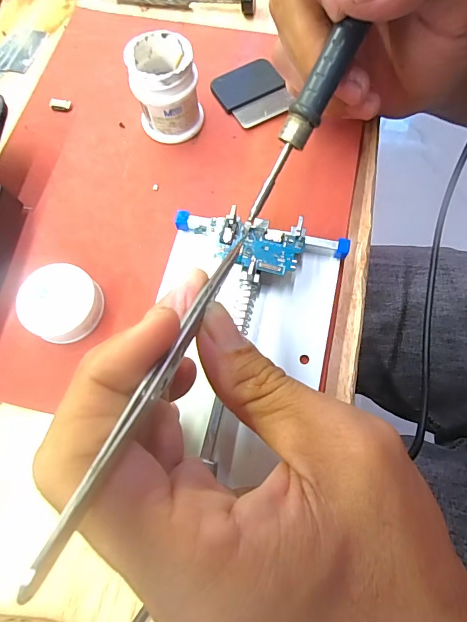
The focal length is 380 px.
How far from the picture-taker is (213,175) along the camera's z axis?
20.4 cm

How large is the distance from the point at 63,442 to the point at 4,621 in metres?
0.116

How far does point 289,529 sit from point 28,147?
0.754 feet

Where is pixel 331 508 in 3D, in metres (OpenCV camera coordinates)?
(0.024, 0.048, 0.091)

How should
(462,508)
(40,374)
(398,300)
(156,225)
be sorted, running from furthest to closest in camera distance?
(398,300), (462,508), (156,225), (40,374)

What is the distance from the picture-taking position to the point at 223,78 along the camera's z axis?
8.75 inches

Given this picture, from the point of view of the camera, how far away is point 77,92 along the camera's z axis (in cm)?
22.5

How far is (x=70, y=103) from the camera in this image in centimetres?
22.1

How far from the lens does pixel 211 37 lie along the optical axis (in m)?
0.239

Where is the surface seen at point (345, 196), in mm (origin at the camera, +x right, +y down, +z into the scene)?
(58, -59, 196)

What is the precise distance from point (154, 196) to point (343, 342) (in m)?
0.123

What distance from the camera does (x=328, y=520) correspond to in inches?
3.50

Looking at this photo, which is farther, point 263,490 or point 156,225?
point 156,225

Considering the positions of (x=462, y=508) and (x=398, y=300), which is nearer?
(x=462, y=508)

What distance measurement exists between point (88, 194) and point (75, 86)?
0.080 meters

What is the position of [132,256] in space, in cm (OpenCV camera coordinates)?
(-5.0, -2.7, 18.8)

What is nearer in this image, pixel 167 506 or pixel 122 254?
pixel 167 506

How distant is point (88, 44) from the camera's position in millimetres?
238

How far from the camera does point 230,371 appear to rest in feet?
0.371

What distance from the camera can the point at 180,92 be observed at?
7.27 inches

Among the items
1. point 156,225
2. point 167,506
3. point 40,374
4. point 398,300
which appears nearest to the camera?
point 167,506

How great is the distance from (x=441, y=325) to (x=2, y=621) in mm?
322

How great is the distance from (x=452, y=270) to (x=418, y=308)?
0.049m
